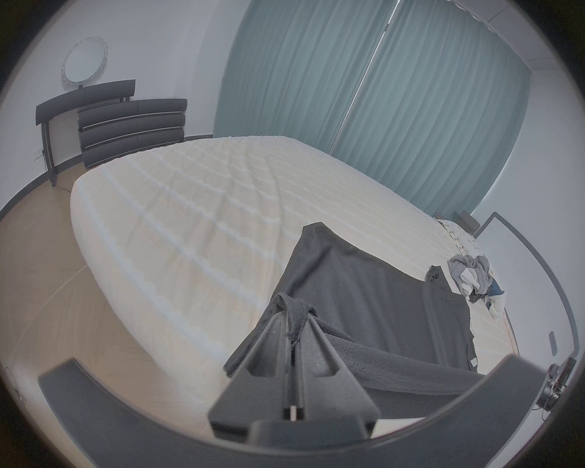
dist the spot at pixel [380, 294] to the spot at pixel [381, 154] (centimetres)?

It's about 153.1 centimetres.

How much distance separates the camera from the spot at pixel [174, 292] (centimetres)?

The spot at pixel [174, 292] sits about 15.9 centimetres away.

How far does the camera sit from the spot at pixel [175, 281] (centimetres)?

Somewhere near 16.7 centimetres.

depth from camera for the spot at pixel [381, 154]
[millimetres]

The spot at pixel [381, 154] sits about 1303 millimetres away.

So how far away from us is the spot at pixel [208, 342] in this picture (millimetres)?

About 137 millimetres from the camera.

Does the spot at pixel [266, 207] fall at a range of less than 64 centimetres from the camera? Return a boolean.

true

